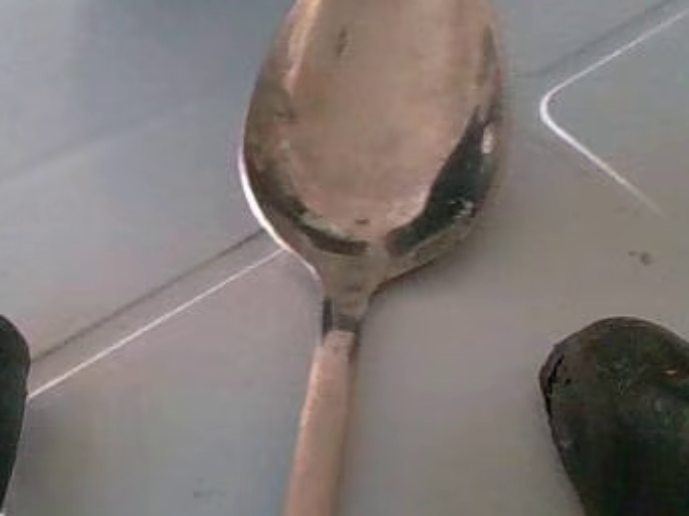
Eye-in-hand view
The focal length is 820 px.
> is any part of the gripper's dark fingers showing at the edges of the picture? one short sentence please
yes, dark fingertips show at the lower left and lower right.
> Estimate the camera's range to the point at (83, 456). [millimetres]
102 mm
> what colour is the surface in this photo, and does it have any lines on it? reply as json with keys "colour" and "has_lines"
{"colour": "grey", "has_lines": true}
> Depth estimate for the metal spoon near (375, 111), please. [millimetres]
120 mm
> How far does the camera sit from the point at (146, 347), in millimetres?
115 mm
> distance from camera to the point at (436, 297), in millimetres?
123 mm
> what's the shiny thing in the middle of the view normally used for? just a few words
eating or stirring food
